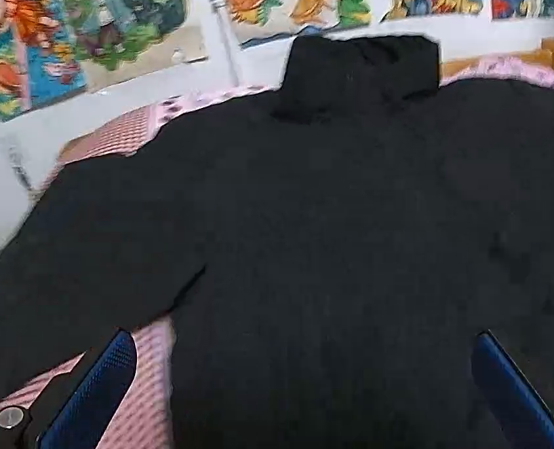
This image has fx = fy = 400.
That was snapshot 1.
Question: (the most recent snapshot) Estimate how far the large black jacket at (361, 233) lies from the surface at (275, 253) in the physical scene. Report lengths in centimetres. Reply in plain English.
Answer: Estimated: 8.2 centimeters.

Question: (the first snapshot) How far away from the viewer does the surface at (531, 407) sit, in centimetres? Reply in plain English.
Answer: Estimated at 6.9 centimeters.

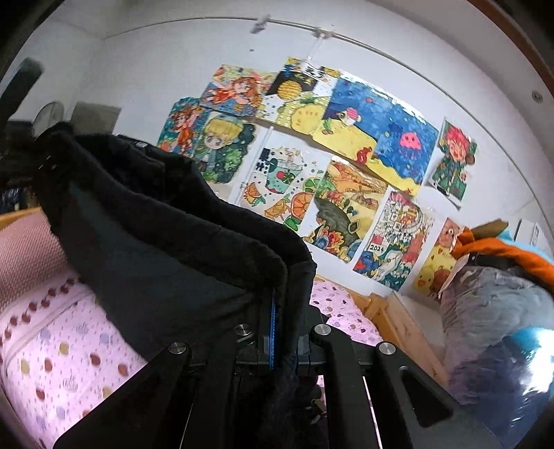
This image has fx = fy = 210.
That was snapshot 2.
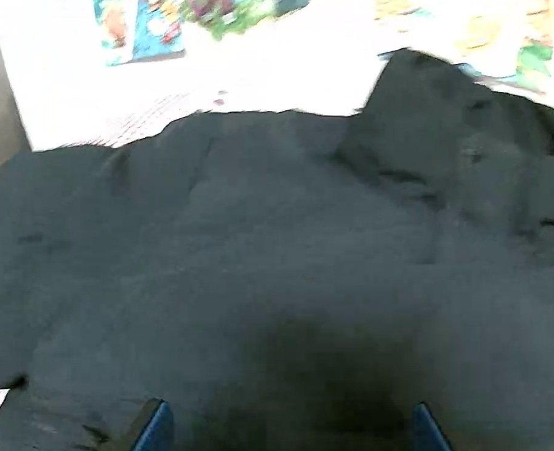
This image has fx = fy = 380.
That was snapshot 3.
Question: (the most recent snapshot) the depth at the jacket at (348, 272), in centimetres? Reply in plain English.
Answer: Somewhere near 23.2 centimeters.

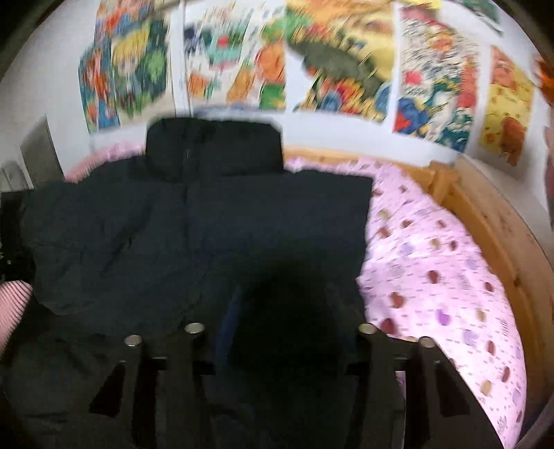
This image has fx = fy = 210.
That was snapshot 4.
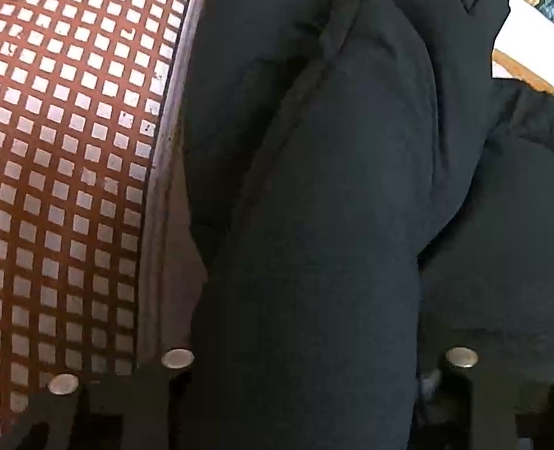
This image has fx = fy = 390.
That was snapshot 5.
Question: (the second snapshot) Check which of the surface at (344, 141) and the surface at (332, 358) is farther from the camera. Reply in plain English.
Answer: The farther one is the surface at (344, 141).

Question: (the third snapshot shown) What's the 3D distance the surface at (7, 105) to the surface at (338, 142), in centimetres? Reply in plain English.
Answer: 119.5 centimeters or so.

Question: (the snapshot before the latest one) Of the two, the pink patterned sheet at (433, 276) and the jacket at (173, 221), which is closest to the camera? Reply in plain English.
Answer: The pink patterned sheet, I think.

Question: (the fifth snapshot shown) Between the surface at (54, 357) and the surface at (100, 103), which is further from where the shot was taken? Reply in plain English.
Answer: The surface at (100, 103) is deeper.

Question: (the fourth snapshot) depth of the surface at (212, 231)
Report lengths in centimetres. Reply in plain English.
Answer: Looks like 25.8 centimeters.

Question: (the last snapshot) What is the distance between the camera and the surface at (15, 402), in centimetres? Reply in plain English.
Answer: Its depth is about 8.6 centimeters.

